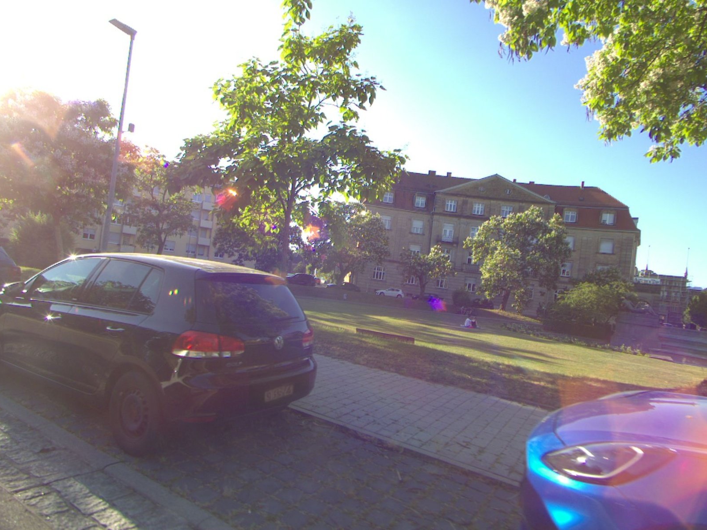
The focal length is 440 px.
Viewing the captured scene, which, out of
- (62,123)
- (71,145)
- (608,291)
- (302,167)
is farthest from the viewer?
(608,291)

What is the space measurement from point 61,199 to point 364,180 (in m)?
9.04

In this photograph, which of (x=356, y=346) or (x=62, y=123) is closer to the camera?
(x=356, y=346)

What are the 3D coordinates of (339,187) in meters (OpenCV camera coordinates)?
(-0.39, -2.11, 12.52)

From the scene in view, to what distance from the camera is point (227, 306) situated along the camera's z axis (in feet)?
11.2

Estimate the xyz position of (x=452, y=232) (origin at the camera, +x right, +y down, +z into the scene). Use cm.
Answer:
(1621, -508, 7147)

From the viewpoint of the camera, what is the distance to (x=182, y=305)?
10.8 ft

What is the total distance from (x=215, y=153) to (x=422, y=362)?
6.43 metres

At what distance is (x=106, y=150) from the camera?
13901mm

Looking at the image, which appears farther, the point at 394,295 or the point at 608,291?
the point at 394,295

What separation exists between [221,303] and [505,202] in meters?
72.3

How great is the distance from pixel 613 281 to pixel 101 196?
5022 centimetres

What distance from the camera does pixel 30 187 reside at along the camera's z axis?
1463 centimetres

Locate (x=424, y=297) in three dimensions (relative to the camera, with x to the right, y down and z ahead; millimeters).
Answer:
(10848, 4716, 65978)

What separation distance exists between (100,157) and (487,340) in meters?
20.6

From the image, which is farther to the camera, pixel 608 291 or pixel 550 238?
pixel 550 238

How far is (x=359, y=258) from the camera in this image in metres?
47.9

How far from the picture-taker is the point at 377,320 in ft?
93.3

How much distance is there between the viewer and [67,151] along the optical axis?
517 inches

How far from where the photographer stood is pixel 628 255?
64.7 meters

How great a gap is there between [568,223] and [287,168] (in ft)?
227

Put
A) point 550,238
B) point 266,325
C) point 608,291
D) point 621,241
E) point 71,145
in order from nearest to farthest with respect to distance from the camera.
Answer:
1. point 266,325
2. point 71,145
3. point 608,291
4. point 550,238
5. point 621,241

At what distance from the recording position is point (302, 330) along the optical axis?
3.93 metres
